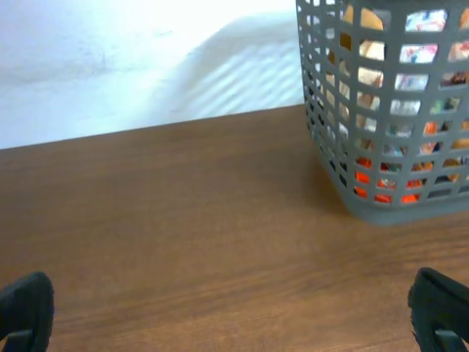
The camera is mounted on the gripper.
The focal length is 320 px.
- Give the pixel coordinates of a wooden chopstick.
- I can't spot any wooden chopstick.
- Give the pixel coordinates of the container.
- (426,116)
